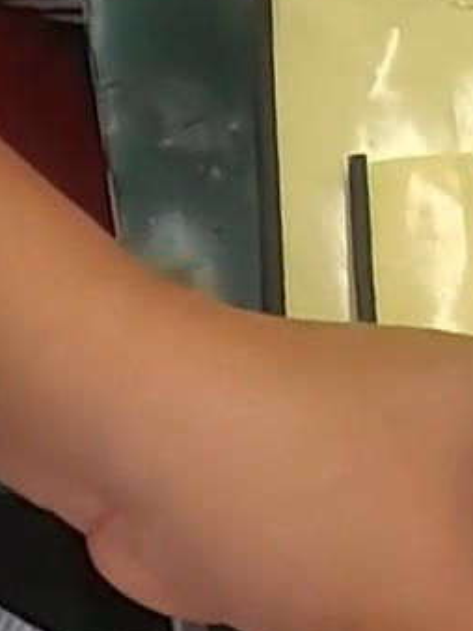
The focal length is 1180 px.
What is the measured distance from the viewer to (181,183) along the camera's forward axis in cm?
33.3

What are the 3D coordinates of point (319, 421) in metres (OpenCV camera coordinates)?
(0.015, 0.018, 0.206)

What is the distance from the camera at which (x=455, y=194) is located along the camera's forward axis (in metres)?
0.32

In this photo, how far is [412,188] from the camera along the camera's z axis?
31.7 centimetres

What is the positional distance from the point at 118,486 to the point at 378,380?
0.05 meters

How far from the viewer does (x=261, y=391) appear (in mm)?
211

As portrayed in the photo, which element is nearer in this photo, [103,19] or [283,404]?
[283,404]

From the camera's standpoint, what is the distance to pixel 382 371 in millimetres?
217

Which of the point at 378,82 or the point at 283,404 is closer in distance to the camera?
the point at 283,404

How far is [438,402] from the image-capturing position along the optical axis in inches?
8.43

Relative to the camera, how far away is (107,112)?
33.9 cm

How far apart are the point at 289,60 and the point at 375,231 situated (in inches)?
2.40

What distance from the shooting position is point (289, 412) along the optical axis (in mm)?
208

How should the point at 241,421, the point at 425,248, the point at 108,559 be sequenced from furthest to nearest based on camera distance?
the point at 425,248 → the point at 108,559 → the point at 241,421

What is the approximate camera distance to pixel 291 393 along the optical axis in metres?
0.21

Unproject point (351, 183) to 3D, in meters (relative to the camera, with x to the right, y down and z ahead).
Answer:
(0.031, -0.036, 0.321)

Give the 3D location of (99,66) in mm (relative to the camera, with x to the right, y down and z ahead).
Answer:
(-39, -72, 345)

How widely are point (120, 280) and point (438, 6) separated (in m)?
0.16

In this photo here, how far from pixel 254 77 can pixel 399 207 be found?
60mm

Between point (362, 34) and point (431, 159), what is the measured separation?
1.90 inches

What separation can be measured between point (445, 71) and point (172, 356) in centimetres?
15.7

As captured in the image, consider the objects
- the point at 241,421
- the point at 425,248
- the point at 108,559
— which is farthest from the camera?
the point at 425,248

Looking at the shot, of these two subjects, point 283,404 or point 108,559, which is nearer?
point 283,404
